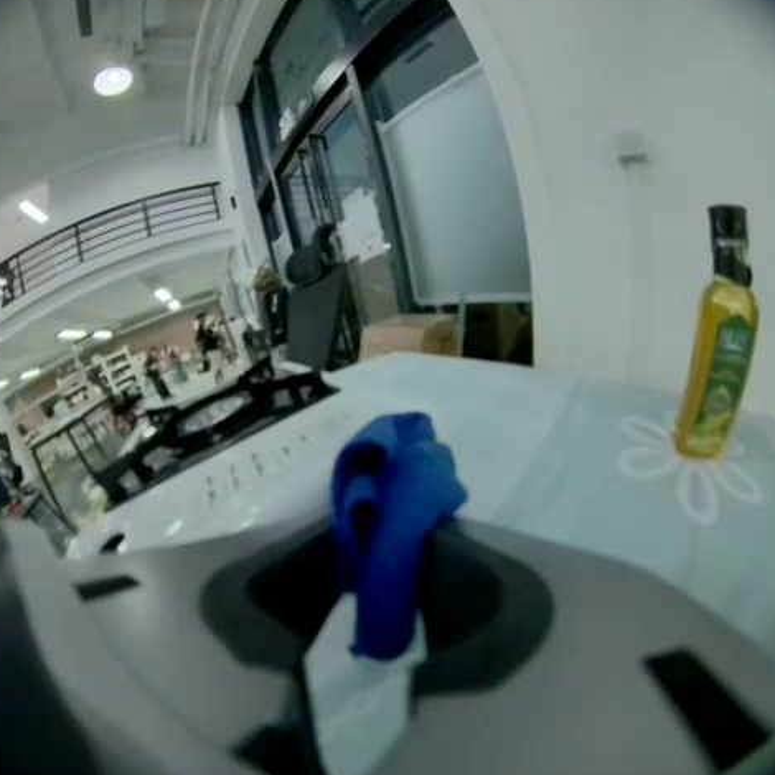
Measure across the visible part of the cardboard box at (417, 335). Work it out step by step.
Actual size ≈ 51.1 cm
Endpoints: (362, 338), (456, 333)
Size in pixels = sqrt((456 - 362)^2 + (338 - 333)^2) = 94 px
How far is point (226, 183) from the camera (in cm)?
297.2
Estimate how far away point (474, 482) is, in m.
0.187
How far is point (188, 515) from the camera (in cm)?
10.2
